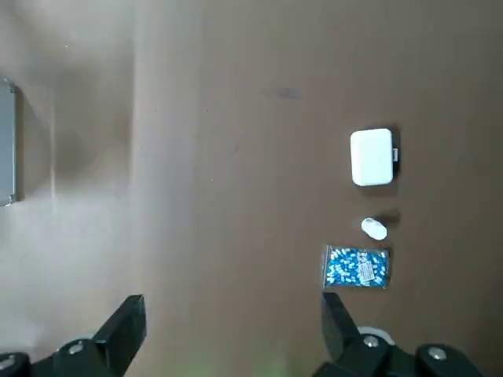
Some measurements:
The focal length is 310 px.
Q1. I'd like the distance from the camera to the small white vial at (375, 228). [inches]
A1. Roughly 23.5 inches

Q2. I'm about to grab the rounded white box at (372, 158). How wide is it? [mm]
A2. Roughly 78 millimeters

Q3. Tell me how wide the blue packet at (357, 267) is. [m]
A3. Roughly 0.086 meters

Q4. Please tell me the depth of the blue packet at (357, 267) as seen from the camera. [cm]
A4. Roughly 64.7 centimeters

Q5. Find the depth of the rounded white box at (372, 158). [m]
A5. Roughly 0.590 meters

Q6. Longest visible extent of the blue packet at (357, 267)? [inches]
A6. Roughly 5.6 inches

